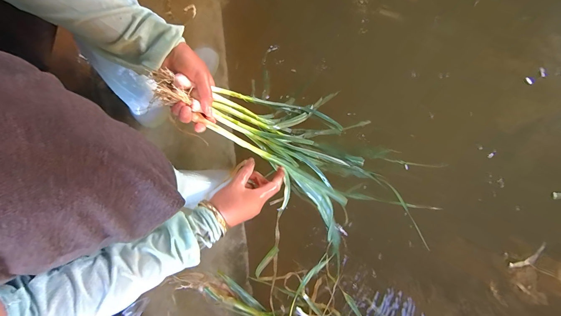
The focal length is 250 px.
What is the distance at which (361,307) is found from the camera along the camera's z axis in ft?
1.570

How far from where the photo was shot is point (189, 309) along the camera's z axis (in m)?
0.506

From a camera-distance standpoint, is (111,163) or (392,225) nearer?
(111,163)

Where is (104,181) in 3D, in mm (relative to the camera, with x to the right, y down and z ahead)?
(-129, 17, 184)

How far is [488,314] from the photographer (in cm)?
50.5

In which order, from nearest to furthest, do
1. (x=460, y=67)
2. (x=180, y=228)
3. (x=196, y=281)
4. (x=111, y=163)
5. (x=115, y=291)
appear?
1. (x=111, y=163)
2. (x=115, y=291)
3. (x=180, y=228)
4. (x=196, y=281)
5. (x=460, y=67)

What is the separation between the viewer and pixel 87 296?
26.8 centimetres

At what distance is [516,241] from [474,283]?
12.1cm

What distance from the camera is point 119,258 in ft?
0.983

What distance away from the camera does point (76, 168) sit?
155 millimetres

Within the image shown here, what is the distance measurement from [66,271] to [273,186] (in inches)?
10.77

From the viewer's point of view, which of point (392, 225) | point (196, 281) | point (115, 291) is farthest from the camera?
point (392, 225)

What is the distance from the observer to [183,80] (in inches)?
14.44

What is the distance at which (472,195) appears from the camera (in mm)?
542

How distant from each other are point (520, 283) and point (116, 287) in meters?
0.704

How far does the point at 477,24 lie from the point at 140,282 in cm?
125.9

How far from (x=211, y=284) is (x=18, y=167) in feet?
1.411

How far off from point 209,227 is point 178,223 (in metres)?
0.041

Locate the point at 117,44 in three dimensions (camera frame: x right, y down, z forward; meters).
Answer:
(-0.219, -0.153, 0.339)

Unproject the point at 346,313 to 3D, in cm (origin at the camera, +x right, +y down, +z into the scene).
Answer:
(12.8, 29.9, 48.5)

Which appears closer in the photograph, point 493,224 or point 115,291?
point 115,291

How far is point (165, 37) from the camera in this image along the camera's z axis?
0.345 m

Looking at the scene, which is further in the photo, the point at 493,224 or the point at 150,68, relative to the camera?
the point at 493,224
